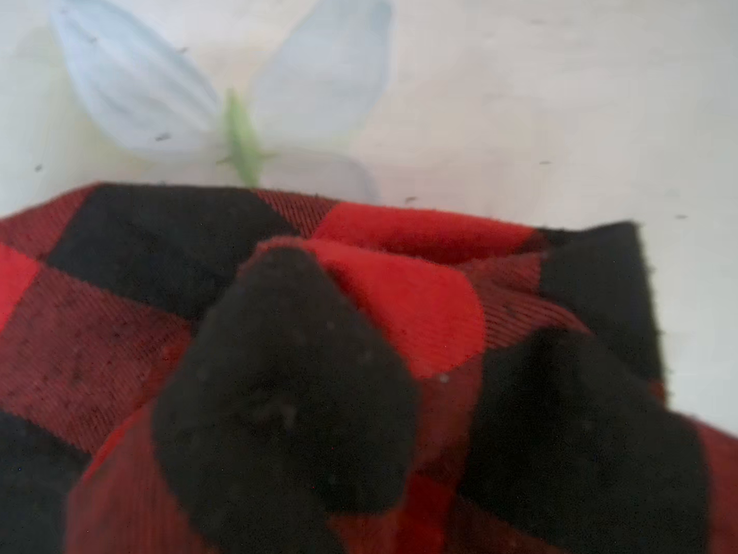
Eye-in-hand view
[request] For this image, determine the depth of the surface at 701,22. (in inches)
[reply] Around 5.3 inches.
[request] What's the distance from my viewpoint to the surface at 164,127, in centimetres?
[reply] 10.6 centimetres or so.
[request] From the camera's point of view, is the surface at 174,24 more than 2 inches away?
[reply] Yes.
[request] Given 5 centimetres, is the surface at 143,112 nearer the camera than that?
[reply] No.
